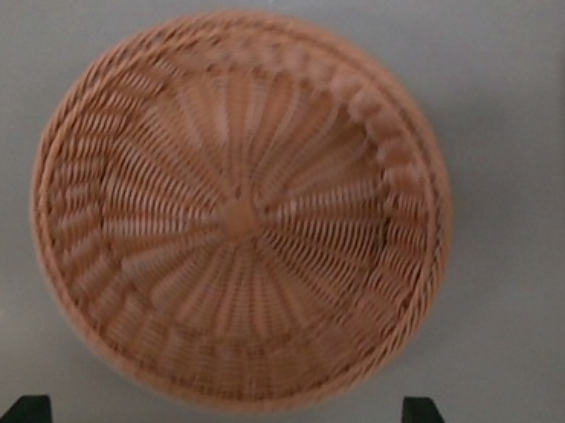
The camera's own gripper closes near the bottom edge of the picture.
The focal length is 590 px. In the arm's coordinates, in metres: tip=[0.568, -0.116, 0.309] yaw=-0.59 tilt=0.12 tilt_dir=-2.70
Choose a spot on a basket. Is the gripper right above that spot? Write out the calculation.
Basket: at (243, 199)
Spot straight below the gripper: (281, 181)
Error right in the image: about -0.029 m
Error up in the image: about -0.014 m
Image right, in the arm's axes = (cos(yaw), sin(yaw)) = (cos(-0.59), sin(-0.59)) = (0.831, -0.556)
Image up, in the arm's axes = (-sin(yaw), cos(yaw)) = (0.556, 0.831)
Move = error right * image right + error up * image up = -0.029 * (0.831, -0.556) + (-0.014) * (0.556, 0.831) = (-0.032, 0.004) m
New position = tip + move = (0.568, -0.116) + (-0.032, 0.004) = (0.536, -0.112) m
Distance to move = sqrt((-0.032)^2 + 0.004^2) = 0.032 m
Lined up (within 0.02 m)? 0.032 >= 0.02, so no
